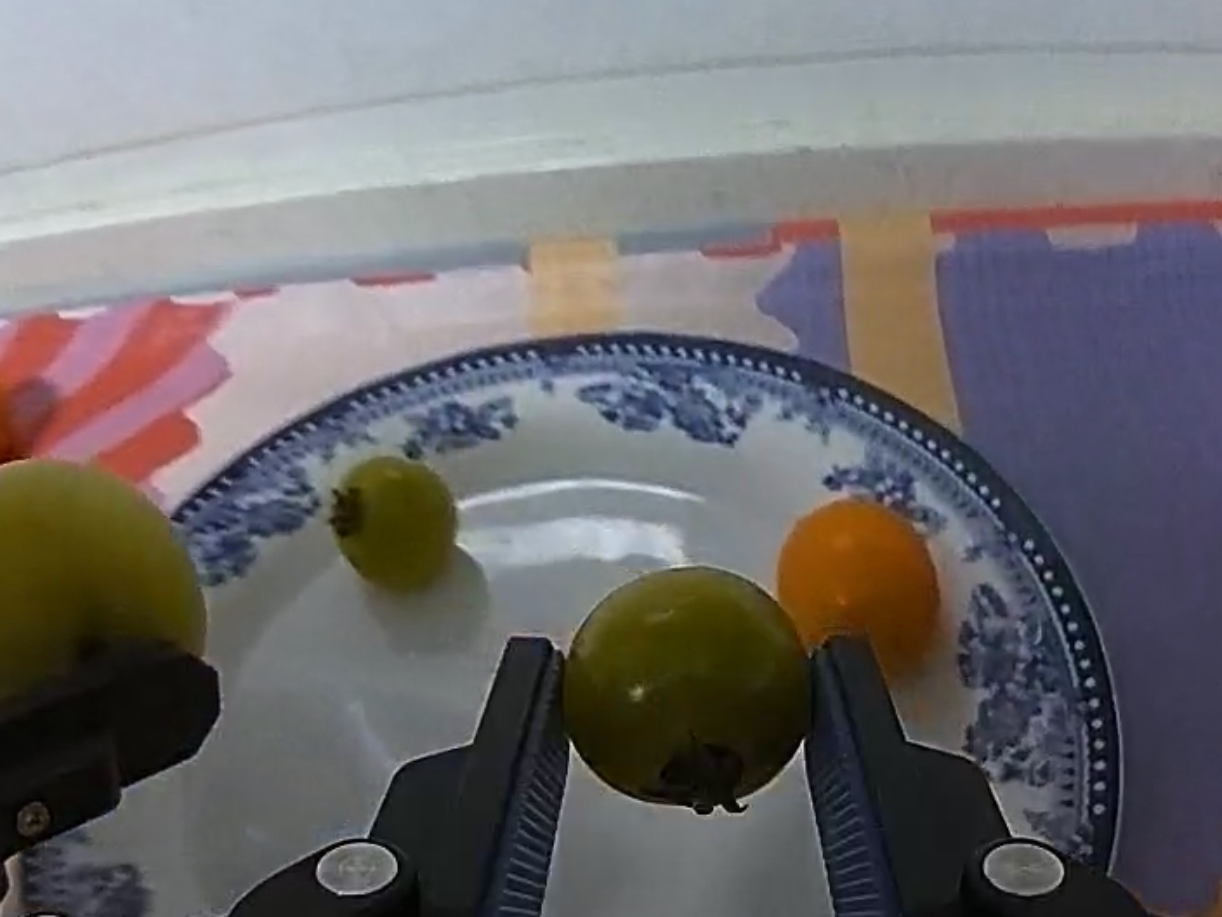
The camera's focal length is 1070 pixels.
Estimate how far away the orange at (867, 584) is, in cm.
20.1
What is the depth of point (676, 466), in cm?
24.4
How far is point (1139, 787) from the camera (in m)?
0.174
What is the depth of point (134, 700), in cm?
12.5
